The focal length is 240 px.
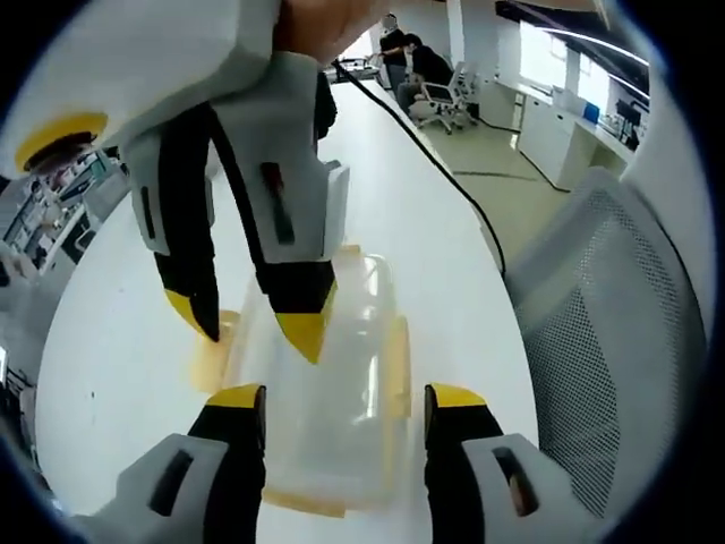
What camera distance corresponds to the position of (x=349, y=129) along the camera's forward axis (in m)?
0.54

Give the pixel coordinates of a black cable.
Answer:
(437, 163)

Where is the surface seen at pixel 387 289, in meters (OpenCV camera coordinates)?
(0.032, 0.015, 0.243)

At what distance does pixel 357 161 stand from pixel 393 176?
8.9 cm

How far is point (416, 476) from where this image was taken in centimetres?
13.4

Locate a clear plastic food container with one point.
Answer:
(340, 385)

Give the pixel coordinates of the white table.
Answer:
(125, 374)

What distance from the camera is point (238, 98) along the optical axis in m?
0.05

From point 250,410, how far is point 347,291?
178mm

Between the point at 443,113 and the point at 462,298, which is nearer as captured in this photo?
the point at 462,298

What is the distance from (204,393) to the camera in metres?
0.19

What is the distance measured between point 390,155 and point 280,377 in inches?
16.40

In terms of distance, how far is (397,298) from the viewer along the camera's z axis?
0.24 metres

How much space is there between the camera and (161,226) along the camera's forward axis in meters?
0.07

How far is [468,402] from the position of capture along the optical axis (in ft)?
0.26

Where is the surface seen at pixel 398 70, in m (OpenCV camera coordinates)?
(0.493, -2.432, 2.055)

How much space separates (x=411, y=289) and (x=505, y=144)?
117.66 inches

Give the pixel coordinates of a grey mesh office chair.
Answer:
(617, 340)

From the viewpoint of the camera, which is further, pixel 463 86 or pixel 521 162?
pixel 463 86

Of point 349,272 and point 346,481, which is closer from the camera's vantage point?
point 346,481

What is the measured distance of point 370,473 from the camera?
14.1cm
